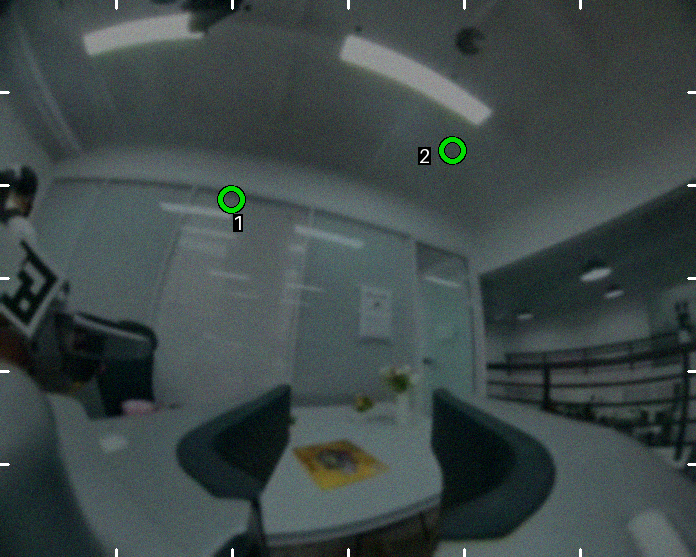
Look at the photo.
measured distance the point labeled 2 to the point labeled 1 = 8 feet
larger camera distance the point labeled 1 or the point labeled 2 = the point labeled 2
